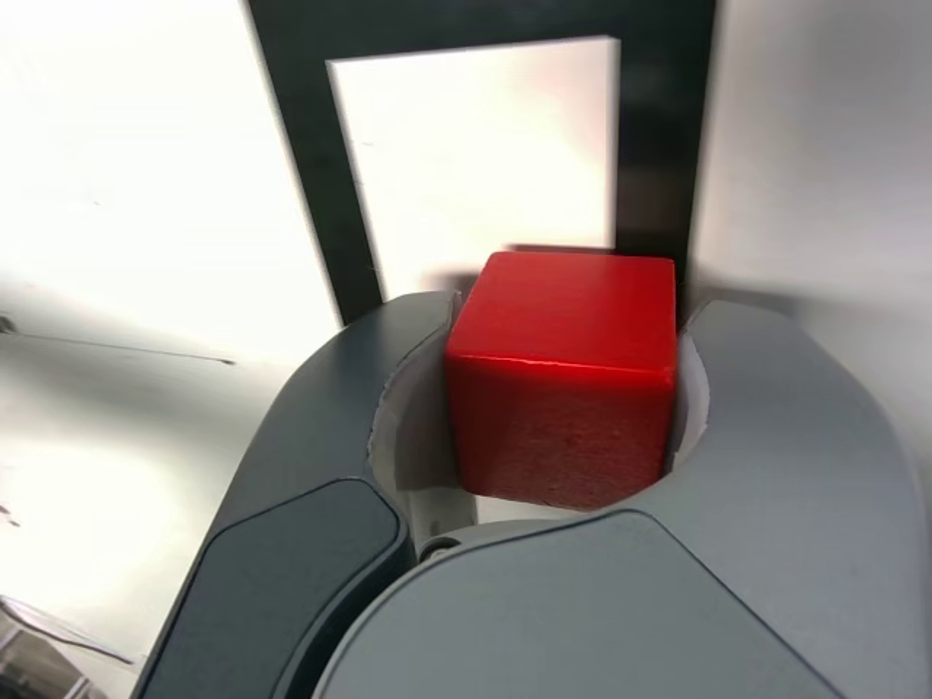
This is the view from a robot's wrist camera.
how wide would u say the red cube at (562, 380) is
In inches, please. 1.6 in
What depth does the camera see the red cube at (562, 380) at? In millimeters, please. 98 mm
